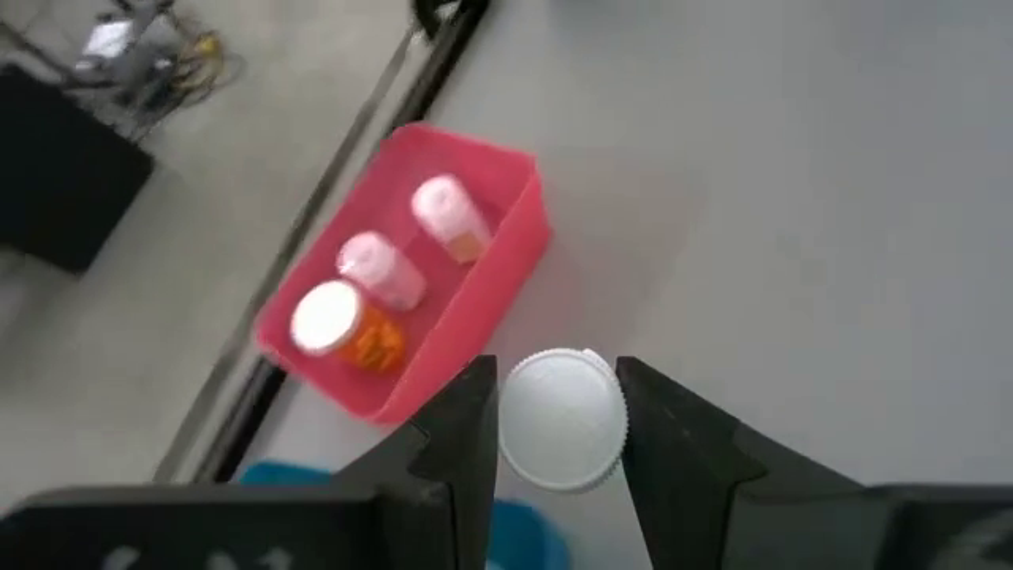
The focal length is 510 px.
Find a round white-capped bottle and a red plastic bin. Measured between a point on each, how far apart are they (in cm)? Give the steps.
Round white-capped bottle: at (561, 418), depth: about 9.5 cm
Red plastic bin: at (481, 301), depth: about 31.0 cm
Difference in the image plane: about 3.2 cm
Depth difference = 31.0 - 9.5 = 21.5 cm
Distance = sqrt(difference in the image plane^2 + depth difference^2) = sqrt(3.2^2 + 21.5^2) = 21.7 cm
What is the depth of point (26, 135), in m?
1.812
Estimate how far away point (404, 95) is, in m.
0.462
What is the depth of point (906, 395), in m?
0.249
